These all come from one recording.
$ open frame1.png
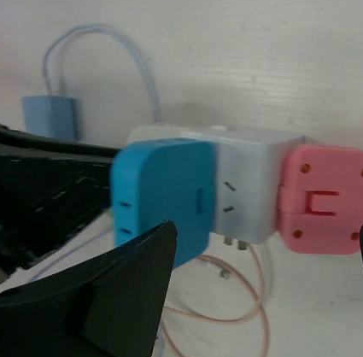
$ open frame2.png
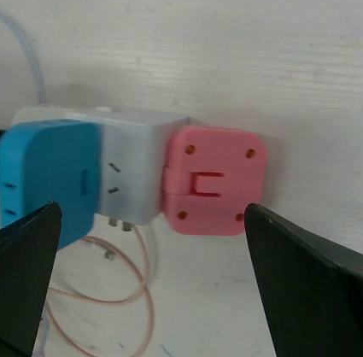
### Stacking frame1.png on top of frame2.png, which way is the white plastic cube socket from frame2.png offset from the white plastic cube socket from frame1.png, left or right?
left

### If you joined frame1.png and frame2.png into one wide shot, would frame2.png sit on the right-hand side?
yes

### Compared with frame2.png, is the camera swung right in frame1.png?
no

